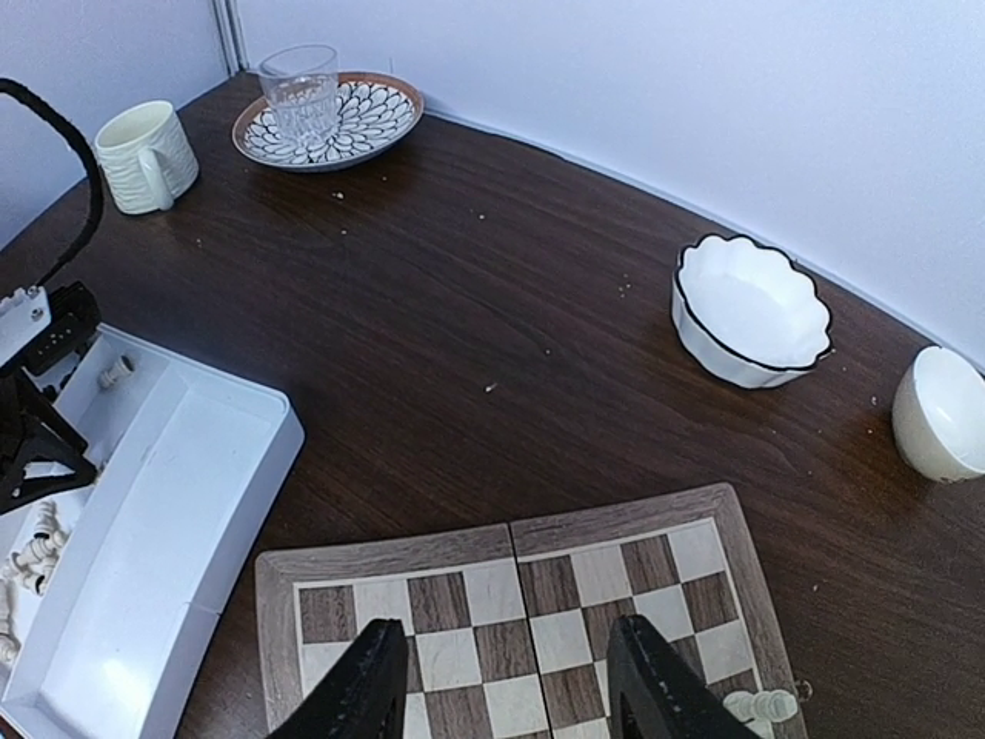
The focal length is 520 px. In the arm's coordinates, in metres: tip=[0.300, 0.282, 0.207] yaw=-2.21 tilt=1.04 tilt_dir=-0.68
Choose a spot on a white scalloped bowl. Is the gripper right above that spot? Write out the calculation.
White scalloped bowl: at (750, 316)
Going straight down, the gripper lands at: (487, 676)
Gap right in the picture ≈ 0.221 m
Gap up in the picture ≈ 0.260 m
Picture right, in the arm's axes = (cos(yaw), sin(yaw)) = (cos(-2.21), sin(-2.21)) = (-0.597, -0.803)
Picture up, in the arm's axes = (-sin(yaw), cos(yaw)) = (0.803, -0.597)
Move = gap right * picture right + gap up * picture up = 0.221 * (-0.597, -0.803) + 0.260 * (0.803, -0.597) = (0.077, -0.333) m
Goal = tip + move = (0.300, 0.282) + (0.077, -0.333) = (0.377, -0.051) m
Length of the move = sqrt(0.077^2 + (-0.333)^2) = 0.342 m
Lined up (within 0.02 m)? 0.342 >= 0.02, so no
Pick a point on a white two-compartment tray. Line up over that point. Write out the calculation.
White two-compartment tray: at (193, 445)
Going straight down, the gripper lands at: (487, 676)
Gap right in the picture ≈ -0.198 m
Gap up in the picture ≈ 0.129 m
Picture right, in the arm's axes = (cos(yaw), sin(yaw)) = (cos(-2.21), sin(-2.21)) = (-0.597, -0.803)
Picture up, in the arm's axes = (-sin(yaw), cos(yaw)) = (0.803, -0.597)
Move = gap right * picture right + gap up * picture up = -0.198 * (-0.597, -0.803) + 0.129 * (0.803, -0.597) = (0.222, 0.082) m
Goal = tip + move = (0.300, 0.282) + (0.222, 0.082) = (0.522, 0.364) m
Length of the move = sqrt(0.222^2 + 0.082^2) = 0.237 m
Lined up before the move (within 0.02 m)? 0.237 >= 0.02, so no
